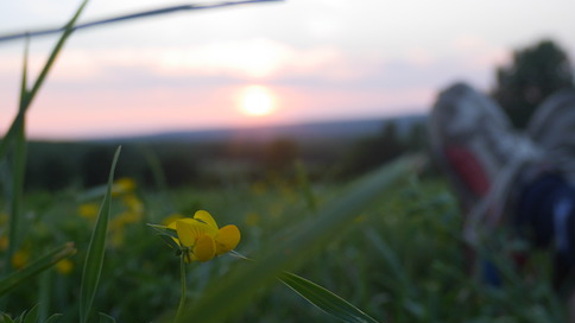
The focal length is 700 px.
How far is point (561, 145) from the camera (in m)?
1.186
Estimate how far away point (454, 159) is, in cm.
105.6
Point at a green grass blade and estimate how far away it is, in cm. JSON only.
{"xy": [18, 170], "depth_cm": 42.1}
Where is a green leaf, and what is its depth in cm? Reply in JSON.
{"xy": [95, 251], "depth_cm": 35.2}
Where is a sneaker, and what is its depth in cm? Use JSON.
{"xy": [480, 156], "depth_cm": 102.6}
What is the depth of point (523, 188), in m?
0.888
